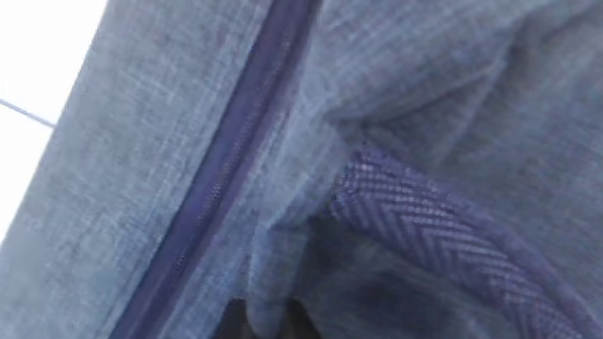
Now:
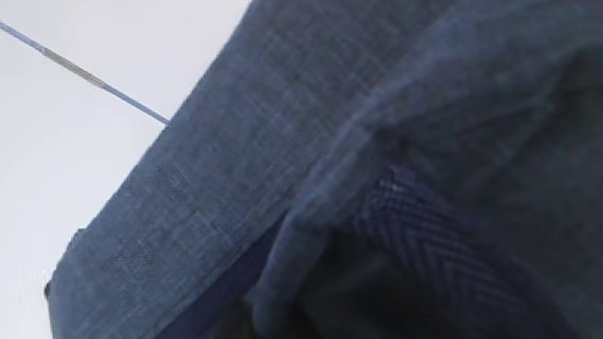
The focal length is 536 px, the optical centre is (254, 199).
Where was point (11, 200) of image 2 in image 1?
out of view
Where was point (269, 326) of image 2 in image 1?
on the gripper
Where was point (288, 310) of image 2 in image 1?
on the gripper
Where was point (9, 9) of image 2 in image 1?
out of view
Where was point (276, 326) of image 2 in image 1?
on the gripper
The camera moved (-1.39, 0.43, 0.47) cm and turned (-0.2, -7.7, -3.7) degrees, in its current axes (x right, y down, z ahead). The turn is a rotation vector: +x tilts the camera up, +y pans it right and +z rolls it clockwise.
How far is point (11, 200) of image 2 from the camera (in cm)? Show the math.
Same point in image 1: out of view, so can't triangulate
Depth by eye ≈ 33.9 cm
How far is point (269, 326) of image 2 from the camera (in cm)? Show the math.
Same point in image 1: it moves with the camera, so can't triangulate
Depth by eye ≈ 10.3 cm
